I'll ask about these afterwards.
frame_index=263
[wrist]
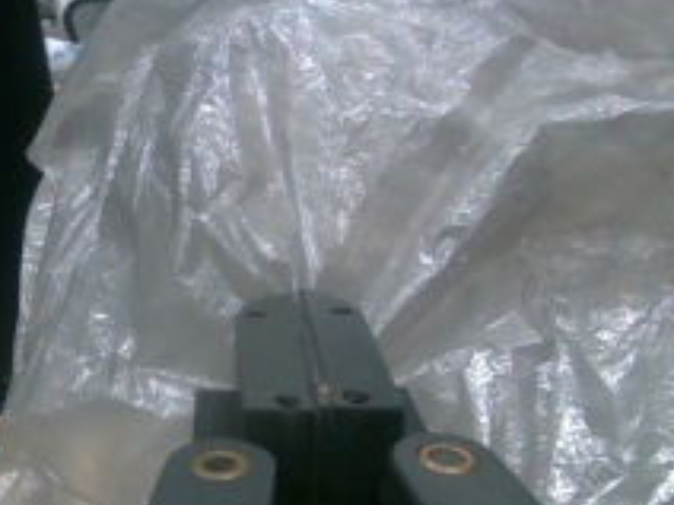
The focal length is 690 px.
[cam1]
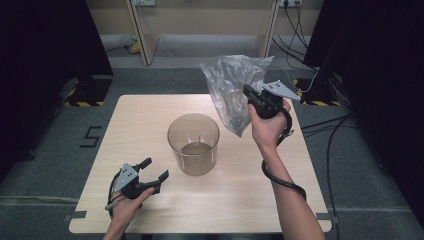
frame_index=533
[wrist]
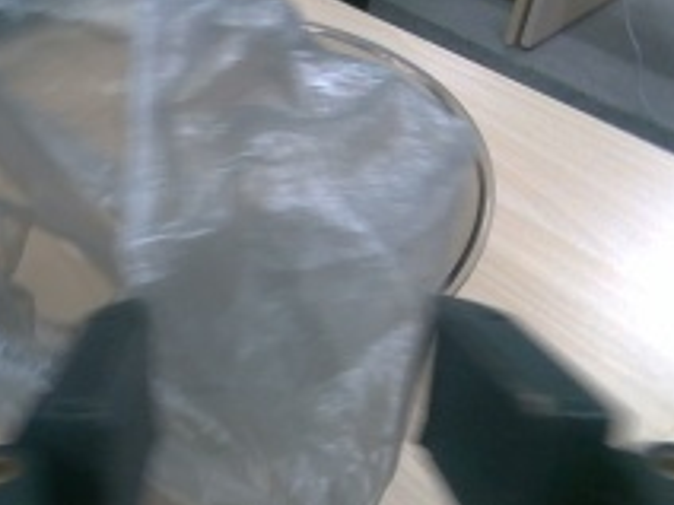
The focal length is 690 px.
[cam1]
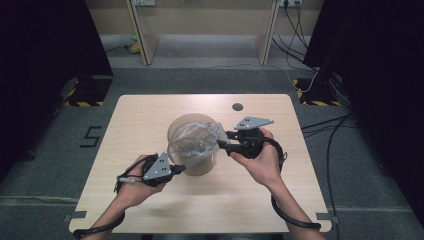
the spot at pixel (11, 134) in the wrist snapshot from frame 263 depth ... 1392mm
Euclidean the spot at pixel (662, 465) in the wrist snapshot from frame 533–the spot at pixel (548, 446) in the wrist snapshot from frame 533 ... 10mm
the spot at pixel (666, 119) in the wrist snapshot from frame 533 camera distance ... 1668mm
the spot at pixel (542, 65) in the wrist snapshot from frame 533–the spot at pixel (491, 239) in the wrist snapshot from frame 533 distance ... 1498mm
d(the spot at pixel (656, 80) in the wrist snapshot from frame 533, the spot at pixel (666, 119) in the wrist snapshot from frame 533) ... 153mm
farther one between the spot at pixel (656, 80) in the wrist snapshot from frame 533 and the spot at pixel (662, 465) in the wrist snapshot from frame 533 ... the spot at pixel (656, 80) in the wrist snapshot from frame 533
